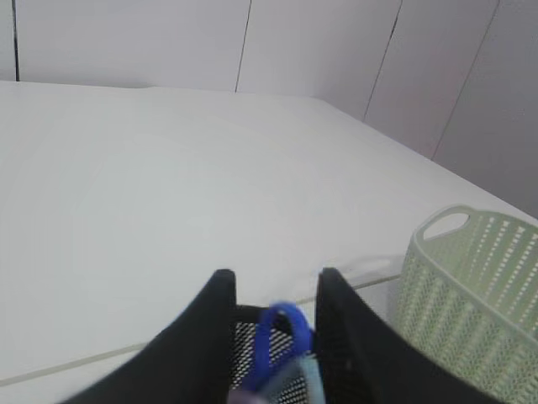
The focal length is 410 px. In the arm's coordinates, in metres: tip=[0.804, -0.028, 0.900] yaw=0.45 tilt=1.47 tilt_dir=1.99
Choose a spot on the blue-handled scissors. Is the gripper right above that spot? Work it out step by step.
Blue-handled scissors: pixel (279, 337)
Spot straight below the gripper: below the picture
Offset right in the picture: about 0.016 m
Offset up in the picture: about 0.042 m
Picture right, in the arm's axes = (cos(yaw), sin(yaw)) = (cos(0.45), sin(0.45)) = (0.900, 0.435)
Picture up, in the arm's axes = (-sin(yaw), cos(yaw)) = (-0.435, 0.900)
Move = offset right * picture right + offset up * picture up = 0.016 * (0.900, 0.435) + 0.042 * (-0.435, 0.900) = (-0.004, 0.045) m
Goal = tip + move = (0.804, -0.028) + (-0.004, 0.045) = (0.800, 0.017) m
Length of the move = sqrt((-0.004)^2 + 0.045^2) = 0.045 m
Lined up (within 0.02 m)? 0.045 >= 0.02, so no
